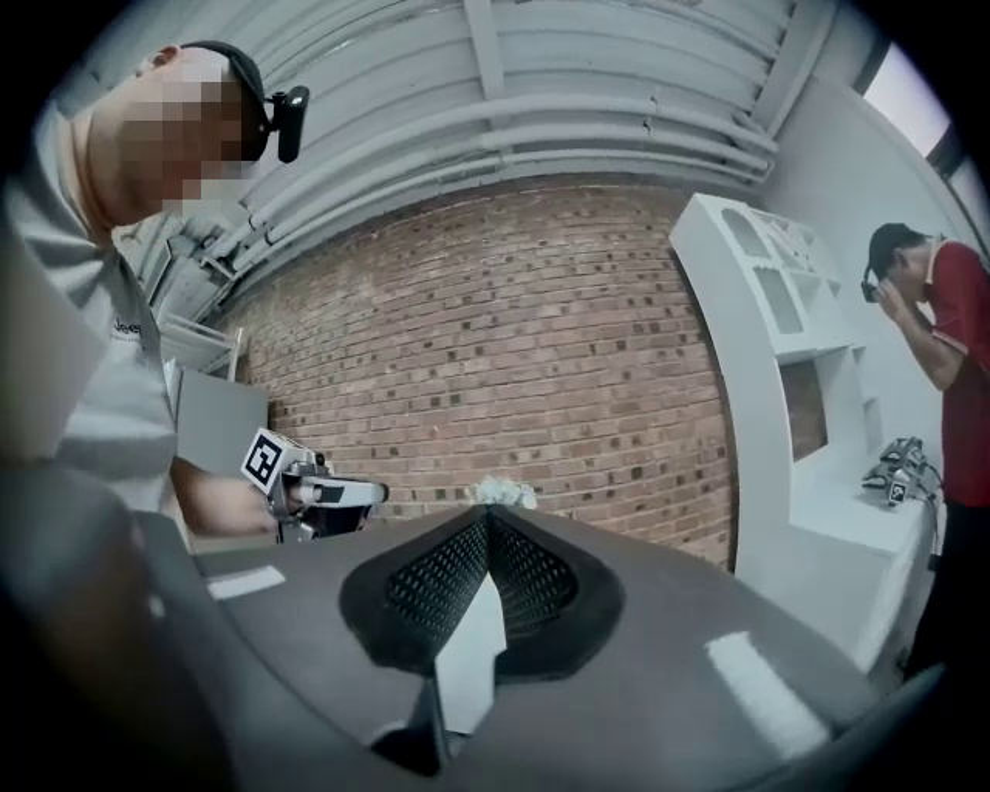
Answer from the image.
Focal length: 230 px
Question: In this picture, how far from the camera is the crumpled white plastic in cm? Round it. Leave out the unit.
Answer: 58

